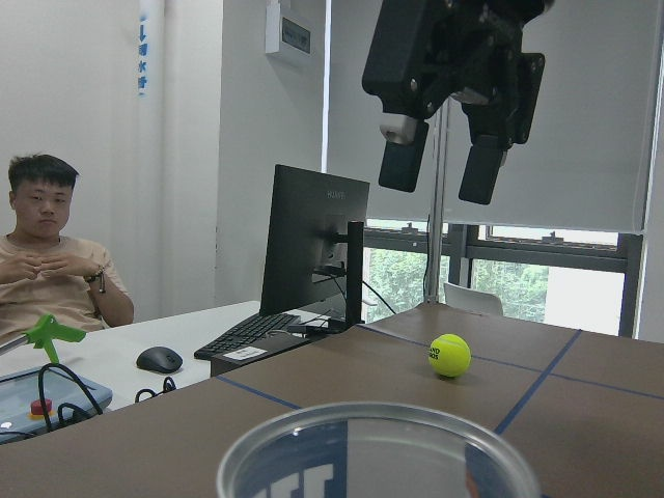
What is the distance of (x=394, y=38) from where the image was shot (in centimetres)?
22.6

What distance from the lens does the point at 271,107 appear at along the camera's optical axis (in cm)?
258.2

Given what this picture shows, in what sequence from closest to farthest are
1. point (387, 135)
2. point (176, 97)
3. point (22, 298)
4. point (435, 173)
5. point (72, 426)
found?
point (387, 135) < point (72, 426) < point (435, 173) < point (22, 298) < point (176, 97)

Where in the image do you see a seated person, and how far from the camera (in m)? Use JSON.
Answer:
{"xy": [51, 260], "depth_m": 1.546}

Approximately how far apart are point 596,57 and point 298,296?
198.0cm

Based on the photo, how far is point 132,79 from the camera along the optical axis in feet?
7.998

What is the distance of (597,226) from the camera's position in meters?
2.253

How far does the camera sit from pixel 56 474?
18.19 inches

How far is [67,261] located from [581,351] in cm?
150.3

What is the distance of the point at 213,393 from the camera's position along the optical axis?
671mm

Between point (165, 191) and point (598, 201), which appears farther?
point (165, 191)

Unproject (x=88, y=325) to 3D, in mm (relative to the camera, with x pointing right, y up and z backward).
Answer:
(-784, -239, -1549)

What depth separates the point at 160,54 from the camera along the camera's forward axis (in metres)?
2.402

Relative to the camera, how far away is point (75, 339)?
1.063 metres

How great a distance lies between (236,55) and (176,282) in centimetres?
117.4

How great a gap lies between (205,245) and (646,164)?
2.066m

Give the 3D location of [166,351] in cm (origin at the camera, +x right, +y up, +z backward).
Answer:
(-36.3, -22.0, -105.6)

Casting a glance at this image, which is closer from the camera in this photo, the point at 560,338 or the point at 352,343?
the point at 352,343
